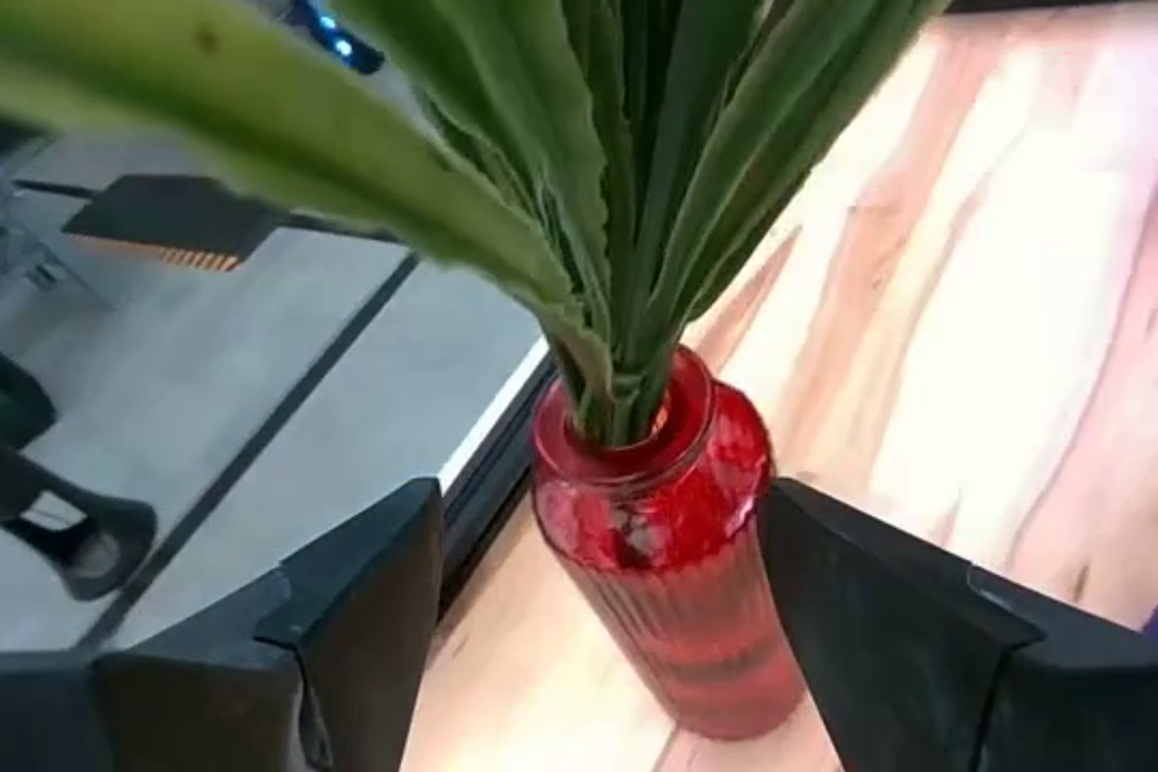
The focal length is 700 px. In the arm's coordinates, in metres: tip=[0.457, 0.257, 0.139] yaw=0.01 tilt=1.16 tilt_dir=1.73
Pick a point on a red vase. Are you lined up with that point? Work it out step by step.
Red vase: at (670, 535)
Where the gripper would land if it went straight down: (644, 602)
Gap right in the image: about 0.008 m
Gap up in the image: about 0.009 m
Image right, in the arm's axes = (cos(yaw), sin(yaw)) = (cos(0.01), sin(0.01)) = (1.000, 0.010)
Image up, in the arm's axes = (-sin(yaw), cos(yaw)) = (-0.010, 1.000)
Move = gap right * image right + gap up * image up = 0.008 * (1.000, 0.010) + 0.009 * (-0.010, 1.000) = (0.008, 0.009) m
Goal = tip + move = (0.457, 0.257) + (0.008, 0.009) = (0.465, 0.266) m
Length of the move = sqrt(0.008^2 + 0.009^2) = 0.012 m
Lined up (within 0.02 m)? 0.012 < 0.02, so yes
